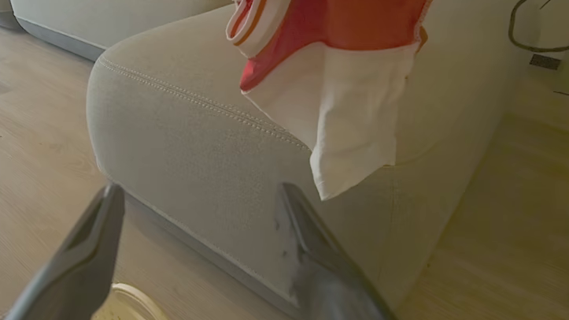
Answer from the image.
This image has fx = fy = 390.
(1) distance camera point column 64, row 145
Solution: 0.927 m.
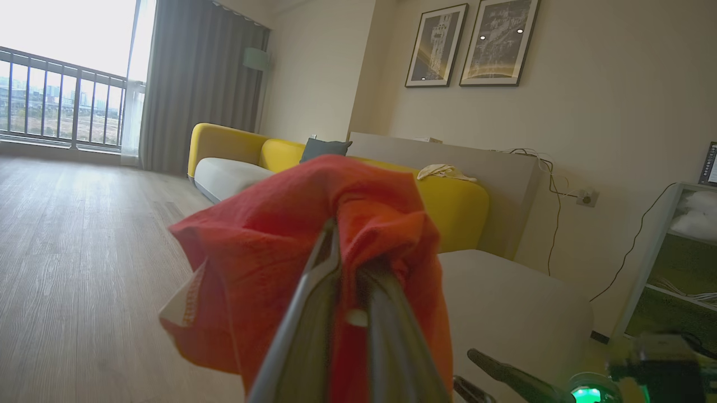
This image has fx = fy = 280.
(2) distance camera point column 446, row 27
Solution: 2.103 m.
